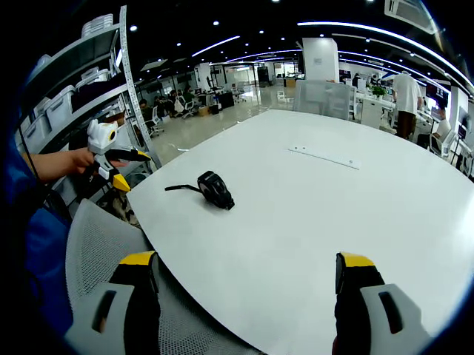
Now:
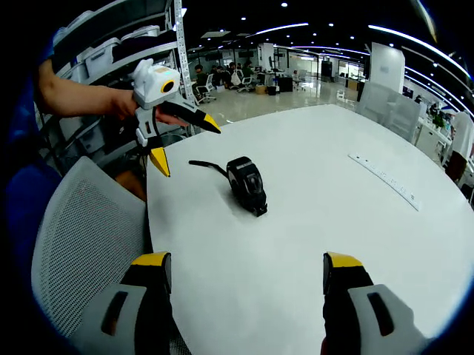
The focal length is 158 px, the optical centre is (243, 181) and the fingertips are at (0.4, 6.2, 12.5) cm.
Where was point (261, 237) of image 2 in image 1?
[236, 221]
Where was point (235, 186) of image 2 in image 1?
[208, 193]
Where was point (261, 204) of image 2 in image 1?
[229, 200]
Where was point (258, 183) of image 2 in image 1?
[222, 186]
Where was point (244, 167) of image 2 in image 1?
[210, 177]
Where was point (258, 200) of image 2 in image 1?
[226, 198]
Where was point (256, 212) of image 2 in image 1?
[227, 207]
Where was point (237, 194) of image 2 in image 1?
[210, 199]
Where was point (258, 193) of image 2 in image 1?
[225, 193]
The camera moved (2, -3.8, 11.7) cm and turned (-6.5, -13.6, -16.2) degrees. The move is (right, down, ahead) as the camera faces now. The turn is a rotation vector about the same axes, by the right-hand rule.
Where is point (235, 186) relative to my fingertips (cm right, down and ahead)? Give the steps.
Same point in image 1: (208, 193)
Lens distortion: small
Without the rotation = (208, 193) rotated by (6.5, 13.6, 16.2) degrees = (246, 170)
Parallax in y = 170 − 186 = -16 px
Pixels from centre = 170 − 181 = -11 px
Depth = (focal length × move down − pixels from centre × move ahead) ÷ parallax = (158 × (-3.8) − (-11) × 11.7) ÷ (-16) = (-600.4 − (-128.7)) ÷ (-16) = -471.7 ÷ (-16) = 29.5 cm
Right of the camera = (x − centre x) × depth ÷ focal length = (235 − 243) × 29.5 ÷ 158 = -1.5 cm
Down from the camera = (y − centre y) × depth ÷ focal length = (186 − 181) × 29.5 ÷ 158 = 0.9 cm
From the fingertips = (right, down, depth) − fingertips = (-1.5, 0.9, 29.5) − (0.4, 6.2, 12.5) = (-1.9, -5.3, 17.0) cm
If I closed now, would that point be between the fingertips? no
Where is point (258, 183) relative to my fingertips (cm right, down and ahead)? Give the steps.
Same point in image 1: (222, 186)
Lens distortion: small
Without the rotation = (222, 186) rotated by (6.5, 13.6, 16.2) degrees = (261, 167)
Parallax in y = 167 − 183 = -16 px
Pixels from centre = 167 − 181 = -14 px
Depth = (focal length × move down − pixels from centre × move ahead) ÷ parallax = (158 × (-3.8) − (-14) × 11.7) ÷ (-16) = (-600.4 − (-163.8)) ÷ (-16) = -436.6 ÷ (-16) = 27.3 cm
Right of the camera = (x − centre x) × depth ÷ focal length = (258 − 243) × 27.3 ÷ 158 = 2.6 cm
Down from the camera = (y − centre y) × depth ÷ focal length = (183 − 181) × 27.3 ÷ 158 = 0.3 cm
From the fingertips = (right, down, depth) − fingertips = (2.6, 0.3, 27.3) − (0.4, 6.2, 12.5) = (2.2, -5.9, 14.8) cm
If I closed now, would that point be between the fingertips? no
